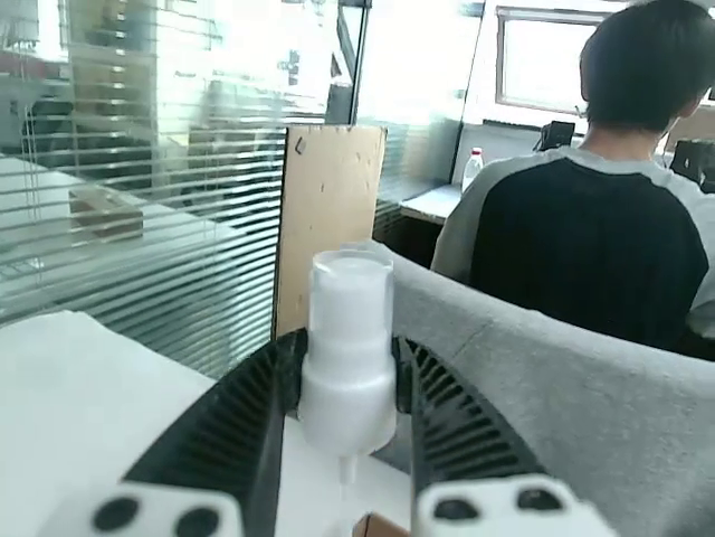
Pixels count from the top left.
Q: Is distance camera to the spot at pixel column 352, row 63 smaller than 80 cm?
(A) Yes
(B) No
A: B
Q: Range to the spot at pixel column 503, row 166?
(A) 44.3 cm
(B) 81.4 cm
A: B
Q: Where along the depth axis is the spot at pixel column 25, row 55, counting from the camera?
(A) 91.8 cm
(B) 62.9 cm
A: B
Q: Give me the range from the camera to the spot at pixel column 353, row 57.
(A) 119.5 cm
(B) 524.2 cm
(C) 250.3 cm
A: A
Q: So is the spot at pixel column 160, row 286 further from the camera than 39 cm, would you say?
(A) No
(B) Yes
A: B
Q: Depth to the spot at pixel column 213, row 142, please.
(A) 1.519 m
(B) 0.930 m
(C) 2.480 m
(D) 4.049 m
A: B
